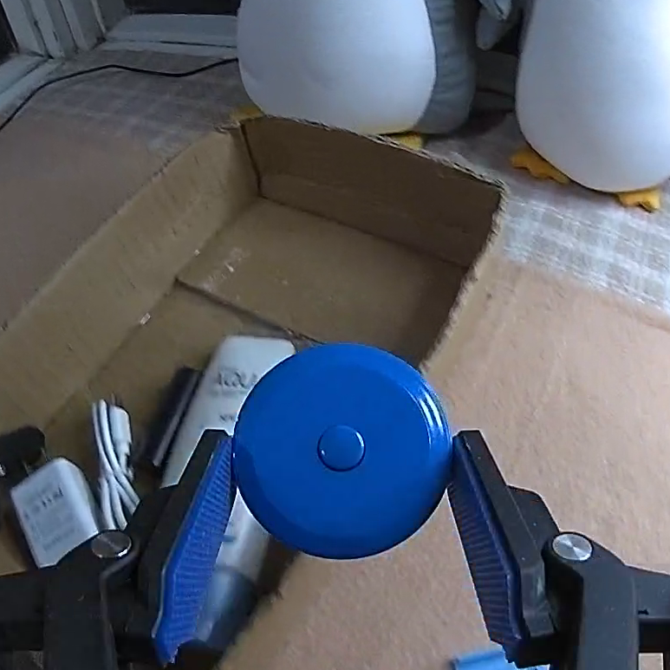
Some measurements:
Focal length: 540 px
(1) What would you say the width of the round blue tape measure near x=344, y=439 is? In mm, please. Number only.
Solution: 48
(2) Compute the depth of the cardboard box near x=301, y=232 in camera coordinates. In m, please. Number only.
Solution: 0.306
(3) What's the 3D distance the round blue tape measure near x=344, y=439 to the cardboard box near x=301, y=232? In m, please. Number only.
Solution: 0.207
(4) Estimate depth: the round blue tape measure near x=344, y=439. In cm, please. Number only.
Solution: 11.3
